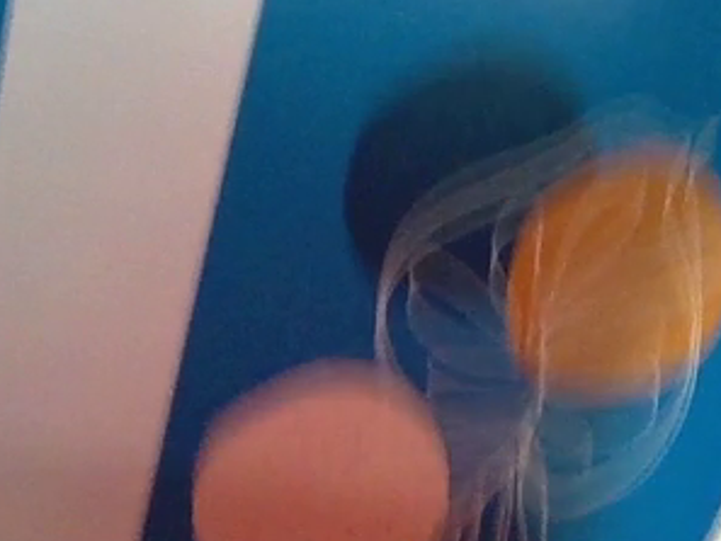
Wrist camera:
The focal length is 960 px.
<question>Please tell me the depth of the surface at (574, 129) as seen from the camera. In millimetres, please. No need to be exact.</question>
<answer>575</answer>
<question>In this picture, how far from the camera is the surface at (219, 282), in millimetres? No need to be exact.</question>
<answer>557</answer>
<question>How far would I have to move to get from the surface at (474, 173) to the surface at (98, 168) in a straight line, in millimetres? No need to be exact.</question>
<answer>214</answer>
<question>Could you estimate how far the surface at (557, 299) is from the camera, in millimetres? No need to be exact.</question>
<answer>607</answer>
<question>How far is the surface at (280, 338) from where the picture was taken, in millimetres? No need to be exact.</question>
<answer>575</answer>
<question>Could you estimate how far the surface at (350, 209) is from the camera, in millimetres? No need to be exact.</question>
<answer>561</answer>
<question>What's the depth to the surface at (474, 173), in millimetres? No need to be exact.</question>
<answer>570</answer>
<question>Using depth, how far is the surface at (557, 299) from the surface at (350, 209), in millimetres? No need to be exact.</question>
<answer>148</answer>
